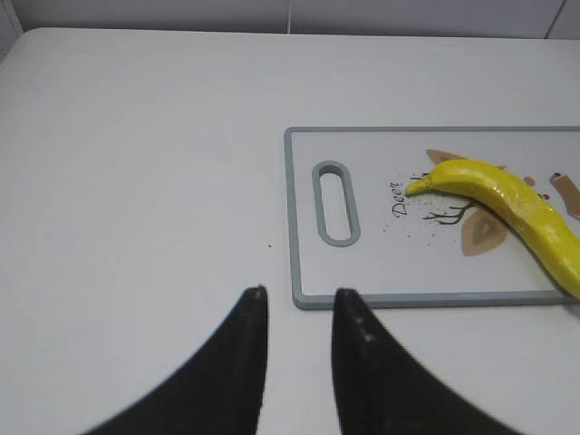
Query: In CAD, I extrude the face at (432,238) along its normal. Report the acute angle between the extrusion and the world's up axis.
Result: approximately 0°
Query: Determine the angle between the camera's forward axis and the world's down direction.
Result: approximately 39°
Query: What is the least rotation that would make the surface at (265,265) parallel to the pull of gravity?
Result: approximately 90°
